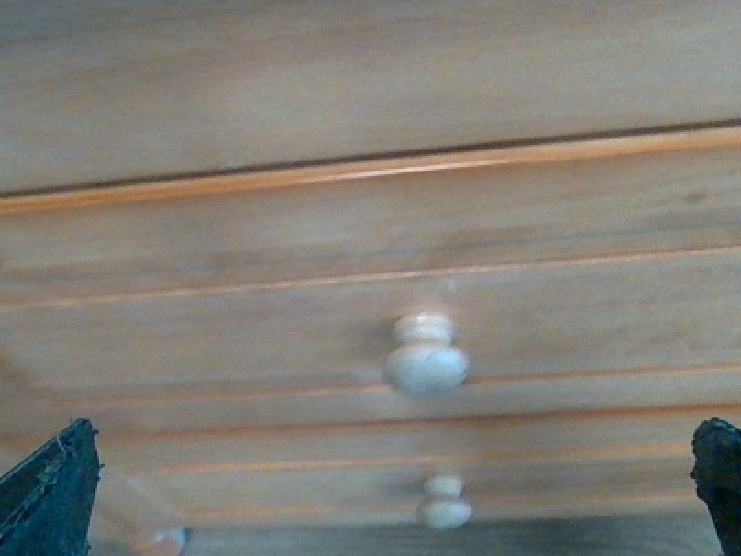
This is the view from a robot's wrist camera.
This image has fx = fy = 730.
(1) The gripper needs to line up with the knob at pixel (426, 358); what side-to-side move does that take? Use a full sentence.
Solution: The left-right offset of the knob at pixel (426, 358) with respect to the end effector is 0.020m right.
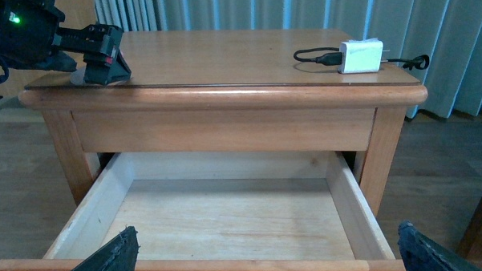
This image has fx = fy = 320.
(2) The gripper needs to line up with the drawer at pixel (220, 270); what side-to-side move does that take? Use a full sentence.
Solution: The left-right offset of the drawer at pixel (220, 270) with respect to the end effector is 0.022m left.
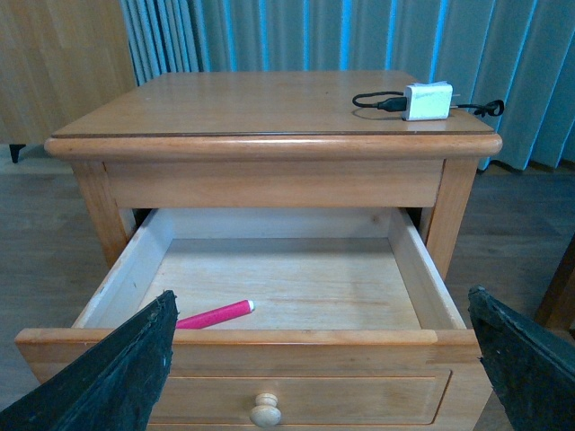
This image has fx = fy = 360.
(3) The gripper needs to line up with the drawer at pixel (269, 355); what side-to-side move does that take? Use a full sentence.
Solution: The left-right offset of the drawer at pixel (269, 355) with respect to the end effector is 0.022m left.
